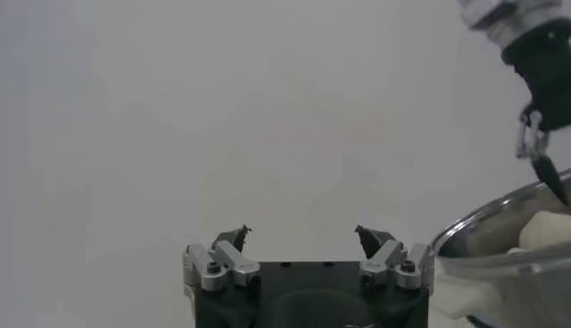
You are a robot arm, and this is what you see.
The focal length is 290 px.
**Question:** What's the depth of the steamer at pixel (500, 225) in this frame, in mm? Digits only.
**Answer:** 405

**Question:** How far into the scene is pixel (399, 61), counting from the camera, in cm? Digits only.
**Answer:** 65.8

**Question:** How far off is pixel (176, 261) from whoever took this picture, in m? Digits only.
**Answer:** 0.599

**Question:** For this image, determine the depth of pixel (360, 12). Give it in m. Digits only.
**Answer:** 0.662

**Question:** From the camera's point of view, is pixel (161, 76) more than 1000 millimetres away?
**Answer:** no

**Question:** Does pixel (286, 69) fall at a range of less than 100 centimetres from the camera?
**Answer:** yes

